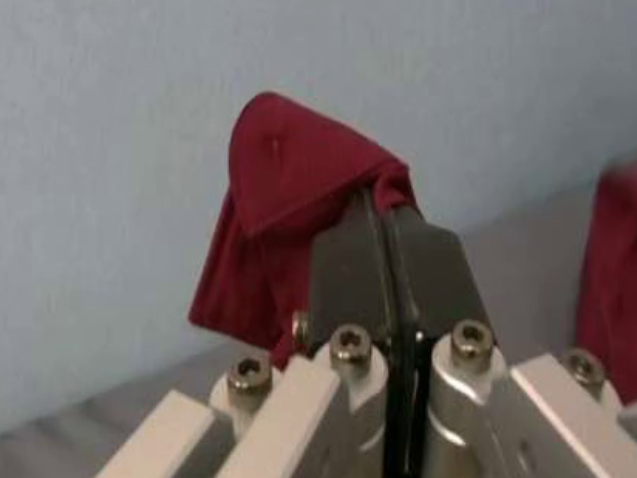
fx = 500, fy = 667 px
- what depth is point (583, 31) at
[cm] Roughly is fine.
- 52 cm
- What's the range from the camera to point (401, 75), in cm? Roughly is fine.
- 49 cm
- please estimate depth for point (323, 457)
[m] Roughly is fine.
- 0.08 m
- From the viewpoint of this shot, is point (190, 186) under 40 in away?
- yes
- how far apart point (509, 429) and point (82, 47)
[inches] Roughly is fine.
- 17 in
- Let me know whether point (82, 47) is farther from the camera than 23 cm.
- yes
